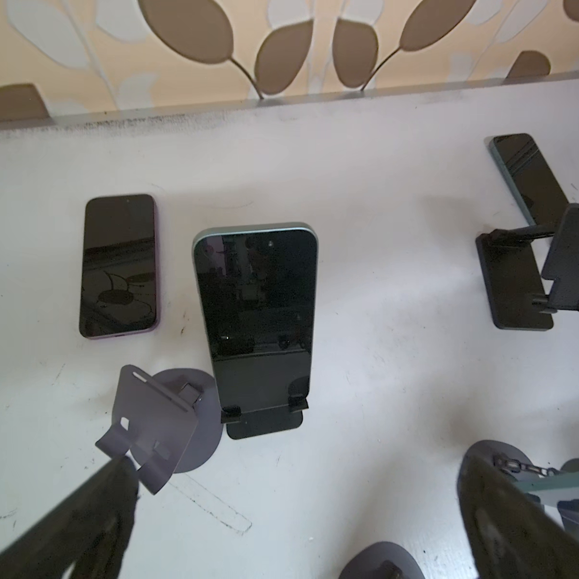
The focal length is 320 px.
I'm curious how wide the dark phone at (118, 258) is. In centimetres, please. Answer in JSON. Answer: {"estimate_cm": 7.2}
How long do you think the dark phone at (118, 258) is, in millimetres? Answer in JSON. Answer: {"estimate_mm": 145}
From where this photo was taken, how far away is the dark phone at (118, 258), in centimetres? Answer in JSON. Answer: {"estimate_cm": 33.2}
